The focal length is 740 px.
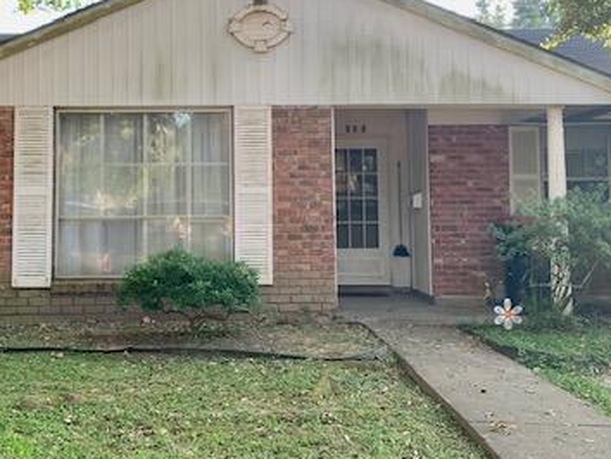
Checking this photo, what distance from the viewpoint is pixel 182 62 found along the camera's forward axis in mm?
9048

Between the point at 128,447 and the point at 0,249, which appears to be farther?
the point at 0,249

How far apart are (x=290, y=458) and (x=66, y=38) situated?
6.25 metres

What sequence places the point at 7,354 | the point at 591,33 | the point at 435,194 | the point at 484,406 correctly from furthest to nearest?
the point at 591,33 > the point at 435,194 > the point at 7,354 > the point at 484,406

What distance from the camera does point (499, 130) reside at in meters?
11.0

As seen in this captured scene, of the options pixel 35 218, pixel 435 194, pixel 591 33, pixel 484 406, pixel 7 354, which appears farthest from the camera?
pixel 591 33

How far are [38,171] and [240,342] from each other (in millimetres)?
3336

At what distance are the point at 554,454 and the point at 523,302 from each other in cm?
520

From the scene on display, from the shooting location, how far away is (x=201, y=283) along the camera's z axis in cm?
795

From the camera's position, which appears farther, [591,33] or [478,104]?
[591,33]

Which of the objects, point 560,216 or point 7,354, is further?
point 560,216

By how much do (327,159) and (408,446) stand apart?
16.0 ft

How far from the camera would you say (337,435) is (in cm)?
524

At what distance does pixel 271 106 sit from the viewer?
9282 mm

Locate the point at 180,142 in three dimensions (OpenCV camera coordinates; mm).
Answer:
(-1594, -1109, 9261)

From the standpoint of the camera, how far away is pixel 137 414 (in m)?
5.51

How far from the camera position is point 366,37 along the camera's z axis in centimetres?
937

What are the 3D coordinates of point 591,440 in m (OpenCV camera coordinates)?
(1.86, 1.38, 5.29)

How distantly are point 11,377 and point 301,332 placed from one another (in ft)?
11.3

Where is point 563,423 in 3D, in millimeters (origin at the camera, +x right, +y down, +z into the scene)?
(1807, 1358, 5653)

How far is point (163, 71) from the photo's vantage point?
355 inches

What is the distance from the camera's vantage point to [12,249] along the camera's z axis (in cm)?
893

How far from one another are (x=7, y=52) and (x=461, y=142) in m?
6.36
